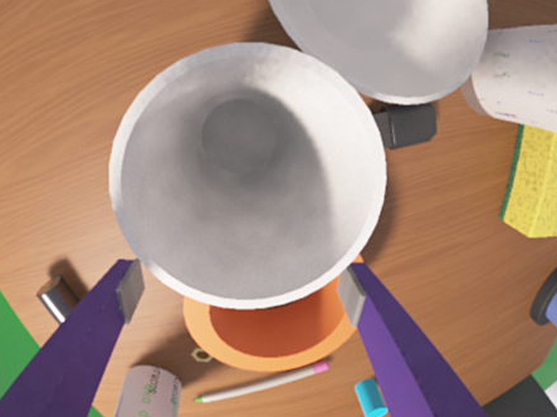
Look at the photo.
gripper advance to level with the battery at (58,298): 54 mm
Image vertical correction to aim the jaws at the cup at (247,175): Up
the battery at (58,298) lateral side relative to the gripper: Left
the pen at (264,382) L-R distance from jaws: Right: 20 mm
